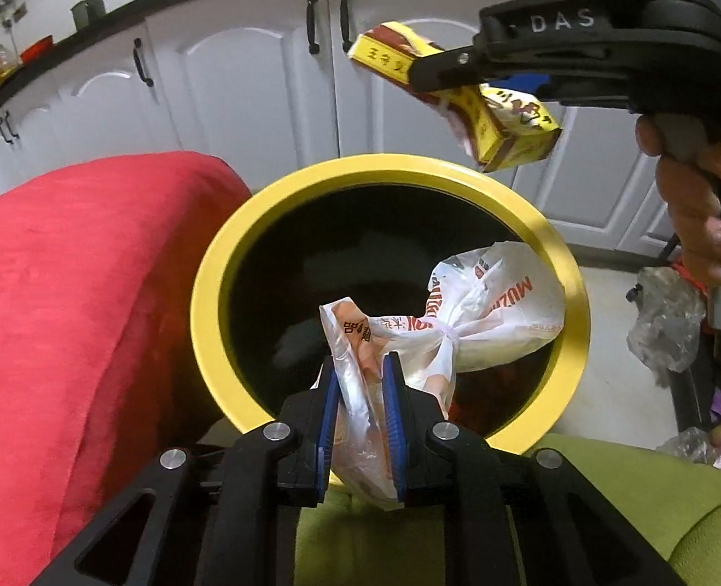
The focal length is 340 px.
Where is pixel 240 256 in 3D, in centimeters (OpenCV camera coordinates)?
(-9.1, -2.8, 24.5)

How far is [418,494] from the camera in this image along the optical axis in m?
0.07

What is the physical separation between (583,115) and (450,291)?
2.087 ft

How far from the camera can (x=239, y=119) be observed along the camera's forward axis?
628mm

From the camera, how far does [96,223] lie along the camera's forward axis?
171 millimetres

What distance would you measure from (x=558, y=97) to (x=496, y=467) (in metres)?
0.18

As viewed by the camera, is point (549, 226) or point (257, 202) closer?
point (549, 226)

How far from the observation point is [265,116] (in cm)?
62.1

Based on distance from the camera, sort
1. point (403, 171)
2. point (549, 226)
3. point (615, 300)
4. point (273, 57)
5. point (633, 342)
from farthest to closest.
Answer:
point (615, 300)
point (633, 342)
point (273, 57)
point (403, 171)
point (549, 226)

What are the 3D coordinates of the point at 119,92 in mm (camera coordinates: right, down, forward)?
(-579, -480, 546)

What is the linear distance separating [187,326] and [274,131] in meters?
0.59

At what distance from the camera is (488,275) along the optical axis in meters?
0.16

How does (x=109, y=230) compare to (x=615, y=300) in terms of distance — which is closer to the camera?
(x=109, y=230)

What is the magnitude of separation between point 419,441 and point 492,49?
0.12m

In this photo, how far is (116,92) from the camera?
542 millimetres

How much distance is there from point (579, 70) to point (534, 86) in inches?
2.40

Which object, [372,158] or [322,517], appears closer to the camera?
[322,517]

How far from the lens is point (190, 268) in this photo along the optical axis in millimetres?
206

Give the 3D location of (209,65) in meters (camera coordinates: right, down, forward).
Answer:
(-0.305, -0.461, 0.519)

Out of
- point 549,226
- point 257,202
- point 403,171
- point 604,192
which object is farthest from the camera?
point 604,192

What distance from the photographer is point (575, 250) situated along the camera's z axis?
83.4cm

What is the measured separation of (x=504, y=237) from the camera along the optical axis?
26.7 centimetres

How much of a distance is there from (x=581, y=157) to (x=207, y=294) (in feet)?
2.48
